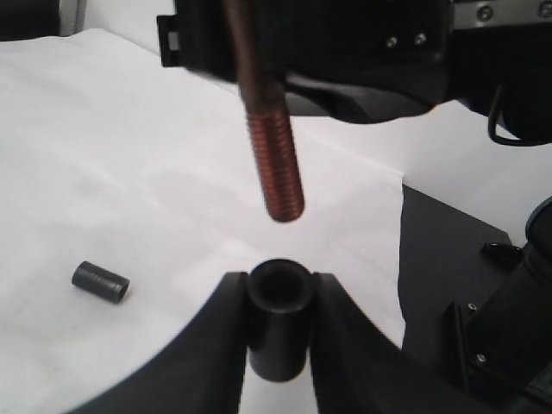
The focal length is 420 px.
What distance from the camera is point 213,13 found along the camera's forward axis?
0.09 meters

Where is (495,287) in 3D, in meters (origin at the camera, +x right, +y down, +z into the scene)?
(0.245, 0.111, 0.481)

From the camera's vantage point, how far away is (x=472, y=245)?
556mm

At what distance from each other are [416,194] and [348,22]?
0.57m

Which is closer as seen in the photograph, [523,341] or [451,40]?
[451,40]

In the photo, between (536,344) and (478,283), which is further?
(478,283)

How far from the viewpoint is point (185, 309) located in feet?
1.01

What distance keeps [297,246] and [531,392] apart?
22.6 cm

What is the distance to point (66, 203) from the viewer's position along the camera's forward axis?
358 millimetres

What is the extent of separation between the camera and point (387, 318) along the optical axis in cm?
37.3

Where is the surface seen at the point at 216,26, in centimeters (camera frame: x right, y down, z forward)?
(-1.3, -3.5, 9.2)

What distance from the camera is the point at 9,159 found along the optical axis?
0.38 meters

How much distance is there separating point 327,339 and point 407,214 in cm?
50.2

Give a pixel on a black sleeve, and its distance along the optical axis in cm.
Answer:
(278, 320), 10.1 cm

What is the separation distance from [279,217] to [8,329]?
0.23 metres

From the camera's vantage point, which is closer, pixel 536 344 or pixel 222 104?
pixel 536 344

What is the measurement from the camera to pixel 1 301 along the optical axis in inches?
10.43

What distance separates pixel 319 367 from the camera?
3.95 inches
